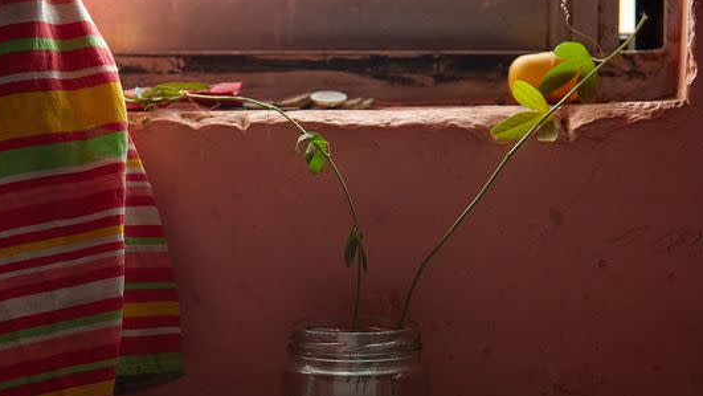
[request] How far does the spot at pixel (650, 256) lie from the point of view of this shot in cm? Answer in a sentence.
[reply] It's roughly 100.2 cm from the lens.
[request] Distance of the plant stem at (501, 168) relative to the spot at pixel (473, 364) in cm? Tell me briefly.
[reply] Looks like 13.1 cm.
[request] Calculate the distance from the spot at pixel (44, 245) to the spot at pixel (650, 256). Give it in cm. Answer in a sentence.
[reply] It comes to 37.6 cm.
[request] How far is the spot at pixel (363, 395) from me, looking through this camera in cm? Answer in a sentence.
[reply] The depth is 93.8 cm.
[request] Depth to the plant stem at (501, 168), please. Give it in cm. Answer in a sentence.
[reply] I'd estimate 96.0 cm.
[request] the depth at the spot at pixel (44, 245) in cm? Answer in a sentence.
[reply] The camera is 93.7 cm from the spot at pixel (44, 245).
